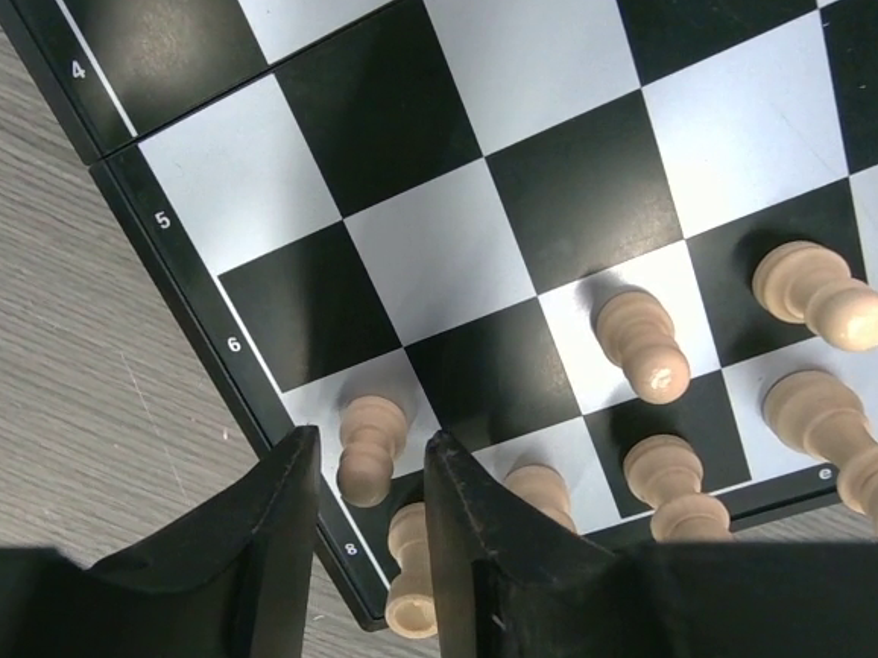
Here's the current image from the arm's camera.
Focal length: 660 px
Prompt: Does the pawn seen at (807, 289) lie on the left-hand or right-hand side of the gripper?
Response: right

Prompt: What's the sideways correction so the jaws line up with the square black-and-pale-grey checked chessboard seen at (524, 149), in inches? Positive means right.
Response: +1.2

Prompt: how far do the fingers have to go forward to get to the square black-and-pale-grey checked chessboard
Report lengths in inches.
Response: 1.3

